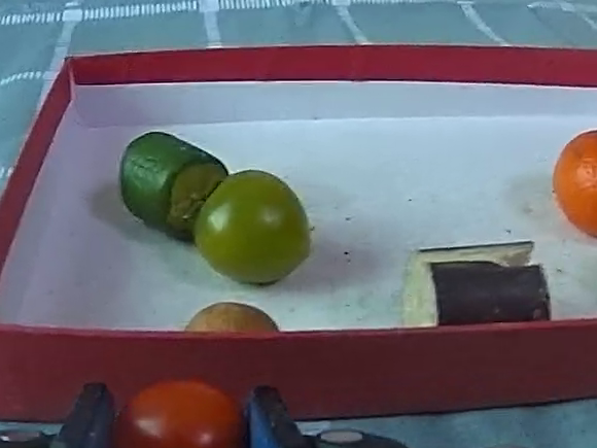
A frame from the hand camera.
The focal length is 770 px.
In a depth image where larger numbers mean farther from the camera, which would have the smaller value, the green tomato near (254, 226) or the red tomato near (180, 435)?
the red tomato

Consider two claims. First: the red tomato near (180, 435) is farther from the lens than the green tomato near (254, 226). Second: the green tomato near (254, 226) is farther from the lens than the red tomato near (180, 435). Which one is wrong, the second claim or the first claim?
the first claim

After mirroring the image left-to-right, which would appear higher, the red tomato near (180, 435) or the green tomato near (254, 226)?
the green tomato

